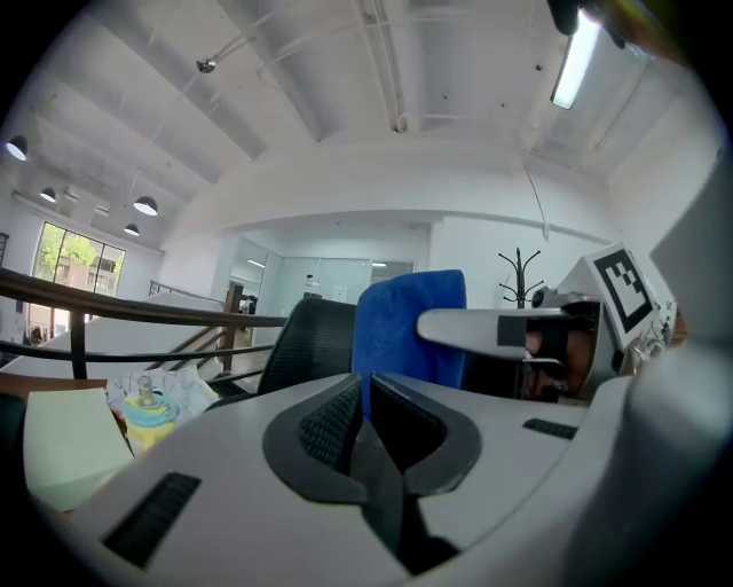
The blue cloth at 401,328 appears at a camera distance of 0.14 m.
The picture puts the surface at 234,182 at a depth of 2.58 m.
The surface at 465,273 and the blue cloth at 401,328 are 1.48 m apart.
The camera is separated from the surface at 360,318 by 0.15 m.
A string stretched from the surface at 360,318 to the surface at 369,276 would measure 3.56 m.
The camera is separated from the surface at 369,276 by 3.69 m.
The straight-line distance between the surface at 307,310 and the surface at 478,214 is 1.77 m.
